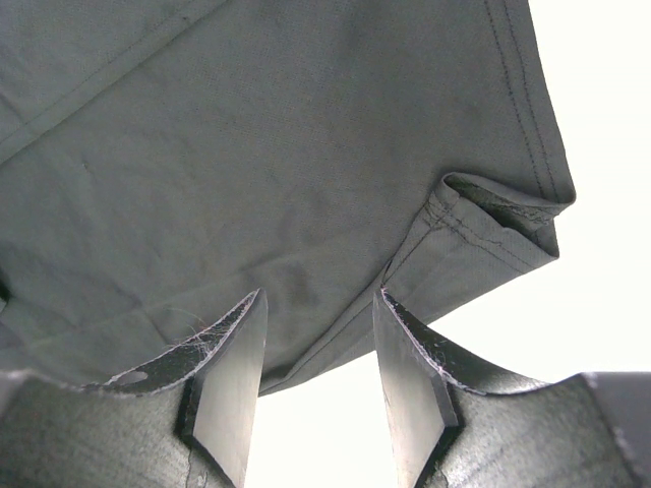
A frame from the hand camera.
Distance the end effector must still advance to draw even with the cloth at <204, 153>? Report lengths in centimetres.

10.2 cm

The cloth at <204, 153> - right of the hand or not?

No

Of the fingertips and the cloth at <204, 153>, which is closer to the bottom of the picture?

The fingertips

